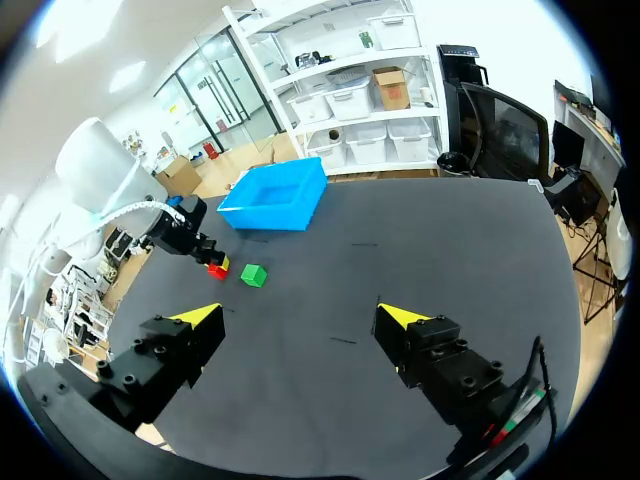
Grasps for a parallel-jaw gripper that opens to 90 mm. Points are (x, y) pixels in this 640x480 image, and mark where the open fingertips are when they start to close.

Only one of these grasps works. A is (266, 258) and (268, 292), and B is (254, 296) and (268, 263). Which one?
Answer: B

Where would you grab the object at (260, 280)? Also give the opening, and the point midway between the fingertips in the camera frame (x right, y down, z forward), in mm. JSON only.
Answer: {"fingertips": [[255, 263], [256, 296]], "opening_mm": 76, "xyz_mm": [-96, 81, 372]}

